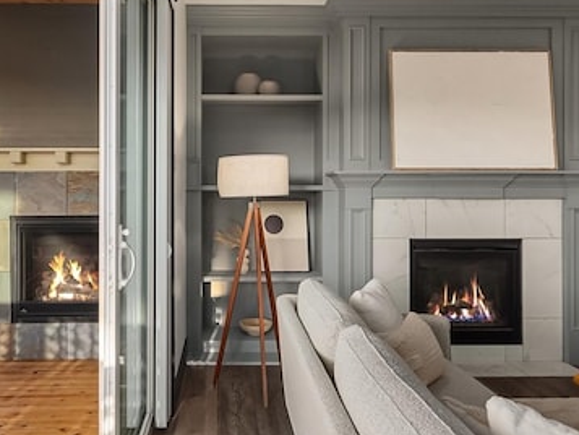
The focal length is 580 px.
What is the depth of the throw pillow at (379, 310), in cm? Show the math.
Edge pixels: (361, 287), (395, 328)
Physical span ≈ 22.4 cm
Span in pixels = √((395 − 361)² + (328 − 287)²) = 53 px
Distance = focal length × physical span ÷ span in pixels = 580 × 22.4 ÷ 53 = 245.1 cm
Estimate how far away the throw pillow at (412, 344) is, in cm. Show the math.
Edge pixels: (399, 323), (444, 373)
Physical span ≈ 28.0 cm
Span in pixels = √((444 − 399)² + (373 − 323)²) = 67 px
Distance = focal length × physical span ÷ span in pixels = 580 × 28.0 ÷ 67 = 242.4 cm
